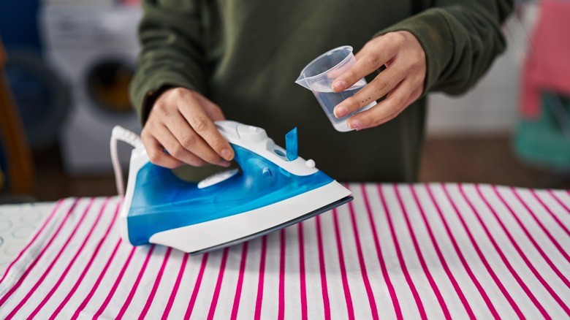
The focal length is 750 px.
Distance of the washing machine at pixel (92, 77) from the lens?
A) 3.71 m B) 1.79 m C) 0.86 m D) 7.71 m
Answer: A
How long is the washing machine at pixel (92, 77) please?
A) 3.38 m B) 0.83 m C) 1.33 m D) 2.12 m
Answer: B
